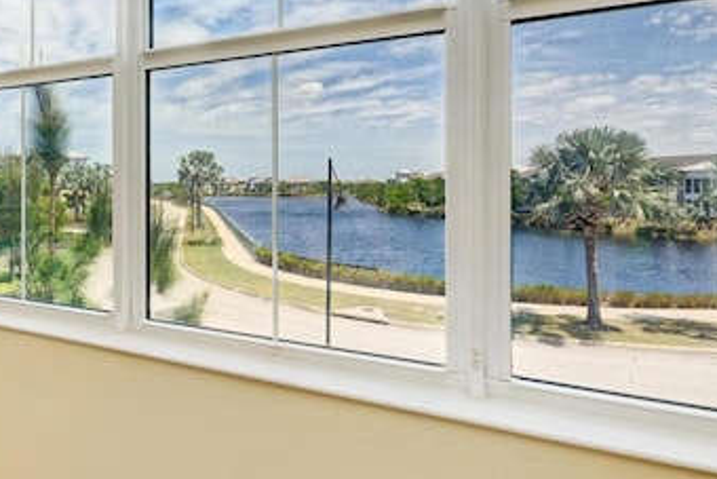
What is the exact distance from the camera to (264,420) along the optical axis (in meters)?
1.41

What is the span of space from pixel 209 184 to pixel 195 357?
431 mm

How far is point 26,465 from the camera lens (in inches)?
68.7

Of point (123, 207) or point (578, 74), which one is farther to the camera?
point (123, 207)

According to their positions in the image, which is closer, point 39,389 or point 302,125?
point 302,125

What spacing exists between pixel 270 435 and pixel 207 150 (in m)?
0.70

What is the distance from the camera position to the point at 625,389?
1257mm

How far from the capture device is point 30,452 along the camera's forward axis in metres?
1.73

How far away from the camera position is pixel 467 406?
1270mm

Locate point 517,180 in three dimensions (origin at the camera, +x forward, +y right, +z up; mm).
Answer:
(1278, 299, 121)

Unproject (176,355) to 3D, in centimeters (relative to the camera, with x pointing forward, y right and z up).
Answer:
(150, -45, -28)

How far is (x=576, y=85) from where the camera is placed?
4.01 ft

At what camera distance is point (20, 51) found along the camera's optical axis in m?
1.81

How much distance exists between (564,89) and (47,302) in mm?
1544

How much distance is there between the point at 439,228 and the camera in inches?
52.7

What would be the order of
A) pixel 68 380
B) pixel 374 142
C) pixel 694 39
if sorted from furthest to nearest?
pixel 68 380
pixel 374 142
pixel 694 39

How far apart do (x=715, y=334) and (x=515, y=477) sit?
42 cm

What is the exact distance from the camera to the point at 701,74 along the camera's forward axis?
1155 mm

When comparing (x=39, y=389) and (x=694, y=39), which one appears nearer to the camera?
(x=694, y=39)

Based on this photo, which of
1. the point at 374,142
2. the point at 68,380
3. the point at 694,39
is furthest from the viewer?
the point at 68,380

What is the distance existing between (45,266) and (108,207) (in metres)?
0.34

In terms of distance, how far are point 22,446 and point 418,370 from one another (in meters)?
1.20

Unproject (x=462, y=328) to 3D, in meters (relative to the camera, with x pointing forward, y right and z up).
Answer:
(1.32, 0.19, -0.17)
